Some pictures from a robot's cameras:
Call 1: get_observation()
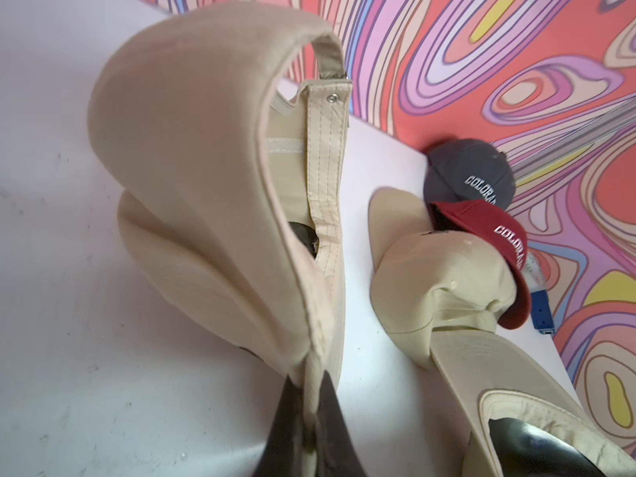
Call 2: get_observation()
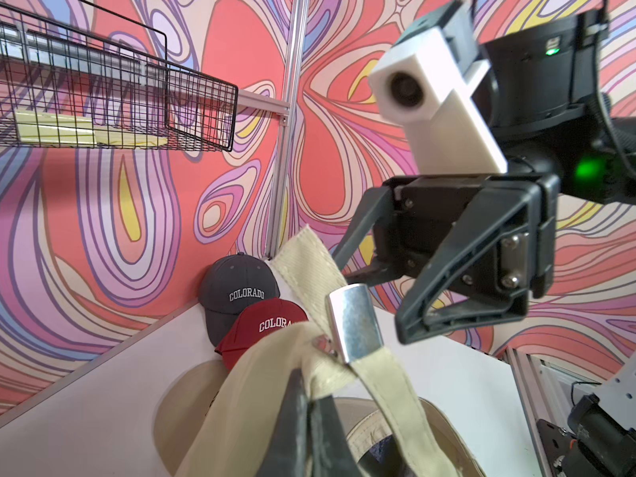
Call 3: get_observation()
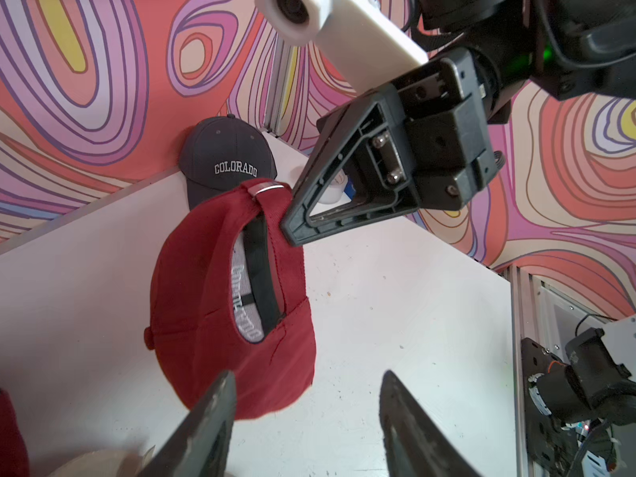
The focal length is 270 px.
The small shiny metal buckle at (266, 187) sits 15.3 cm from the camera.
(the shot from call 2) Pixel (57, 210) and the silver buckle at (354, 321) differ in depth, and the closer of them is the silver buckle at (354, 321).
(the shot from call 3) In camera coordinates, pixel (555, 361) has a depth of 48.0 cm.
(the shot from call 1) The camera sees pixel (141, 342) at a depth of 17.0 cm.
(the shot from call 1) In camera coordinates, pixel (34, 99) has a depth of 18.3 cm.
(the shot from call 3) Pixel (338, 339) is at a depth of 40.5 cm.
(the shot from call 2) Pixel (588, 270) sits 61.6 cm from the camera.
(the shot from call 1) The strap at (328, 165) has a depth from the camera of 22.2 cm.
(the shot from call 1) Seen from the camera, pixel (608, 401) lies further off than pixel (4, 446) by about 48.1 cm.
